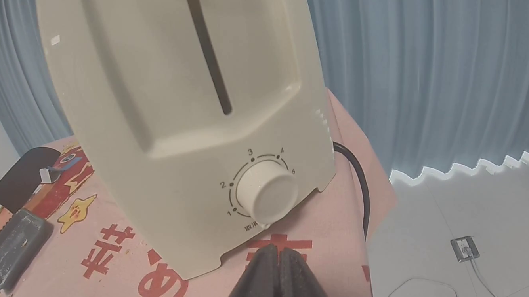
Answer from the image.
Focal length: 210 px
Operator: Turn the picture a full 360 degrees. Is the round dial now to the left or right of the toaster?
Robot: right
Operator: Sweeping your eyes right to left across the picture, which one do you see second, the toaster or the round dial?
Robot: the toaster
